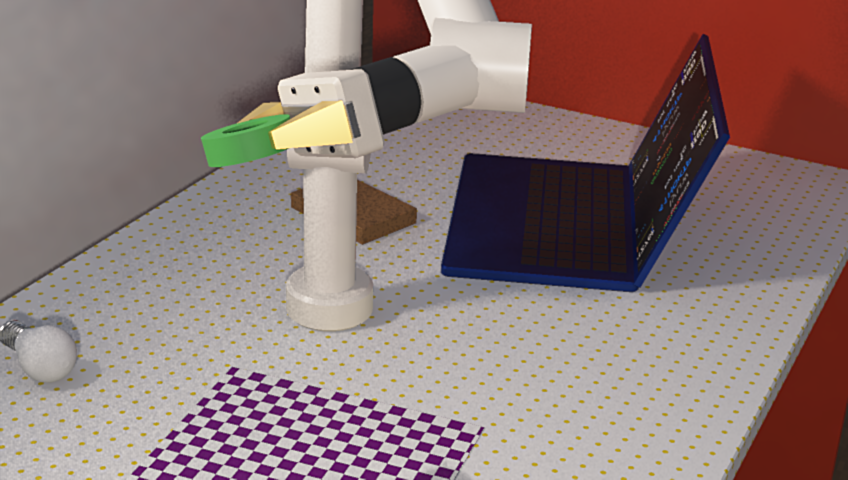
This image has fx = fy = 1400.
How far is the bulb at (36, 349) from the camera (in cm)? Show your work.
Real size ≈ 4.7 cm
Edge pixels: (32, 378), (41, 326)
Size in the image = √((41 - 32)² + (378 - 326)²) = 53 px
Depth = focal length · real size / size in the image = 1400 · 4.7 / 53 = 124.2 cm
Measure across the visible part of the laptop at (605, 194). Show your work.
Real size ≈ 32.6 cm
Edge pixels: (446, 276), (728, 132)
Size in the image = √((728 - 446)² + (276 - 132)²) = 317 px
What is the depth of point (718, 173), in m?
1.741
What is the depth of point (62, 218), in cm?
158.9
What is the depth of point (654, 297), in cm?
145.3
